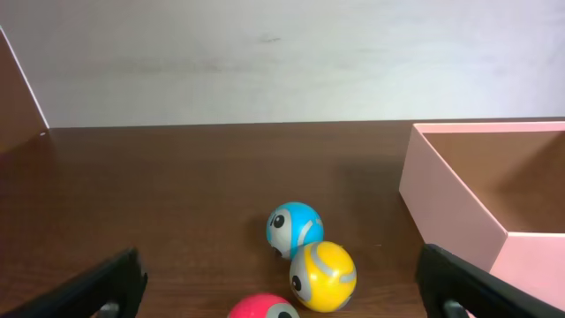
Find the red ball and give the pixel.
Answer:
[263,310]

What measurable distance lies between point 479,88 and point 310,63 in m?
0.358

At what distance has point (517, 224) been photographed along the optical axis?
0.332 meters

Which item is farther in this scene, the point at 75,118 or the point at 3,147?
the point at 75,118

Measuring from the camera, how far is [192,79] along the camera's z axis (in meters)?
0.585

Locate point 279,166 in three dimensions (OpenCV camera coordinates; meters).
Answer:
(-0.007, 0.011, 0.471)

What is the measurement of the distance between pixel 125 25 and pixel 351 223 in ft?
1.777

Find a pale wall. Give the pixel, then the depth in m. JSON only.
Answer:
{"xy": [266, 62], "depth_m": 0.568}

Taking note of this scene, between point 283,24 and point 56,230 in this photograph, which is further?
point 283,24

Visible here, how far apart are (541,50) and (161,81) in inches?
29.76

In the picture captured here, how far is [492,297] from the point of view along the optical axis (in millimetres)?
63

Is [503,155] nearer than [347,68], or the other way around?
[503,155]

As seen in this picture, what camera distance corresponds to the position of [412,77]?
1.901 ft

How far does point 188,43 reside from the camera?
0.553 meters

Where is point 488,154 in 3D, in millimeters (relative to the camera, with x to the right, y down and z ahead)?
(260, -7, 361)

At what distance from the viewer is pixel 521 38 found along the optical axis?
541 millimetres

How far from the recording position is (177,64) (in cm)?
57.1

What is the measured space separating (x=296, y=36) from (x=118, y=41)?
345 mm

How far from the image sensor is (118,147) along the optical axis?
0.551 m
